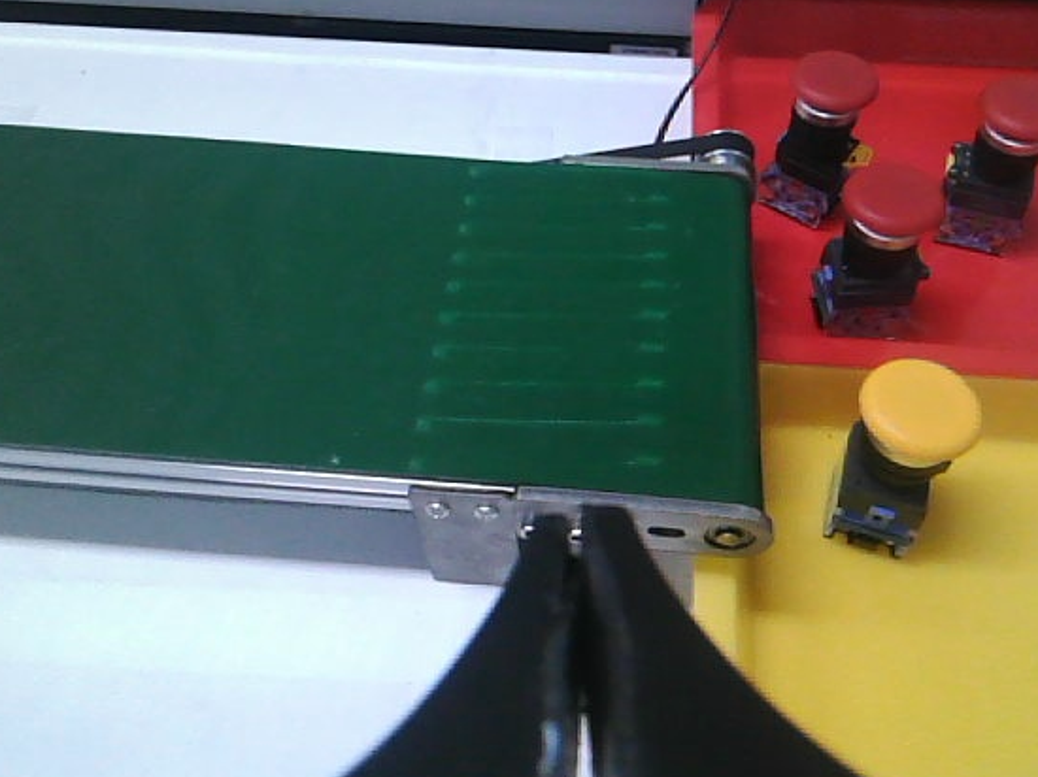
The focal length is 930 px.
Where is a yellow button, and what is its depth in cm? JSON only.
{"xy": [920, 410], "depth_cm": 29.9}
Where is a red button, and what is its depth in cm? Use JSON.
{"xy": [835, 80], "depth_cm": 40.2}
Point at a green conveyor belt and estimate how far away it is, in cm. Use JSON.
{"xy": [189, 297], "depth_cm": 33.7}
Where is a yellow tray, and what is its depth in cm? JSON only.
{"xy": [999, 664], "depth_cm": 32.5}
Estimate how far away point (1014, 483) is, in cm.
36.8
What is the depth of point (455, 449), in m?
0.300
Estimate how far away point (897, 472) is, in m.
0.310
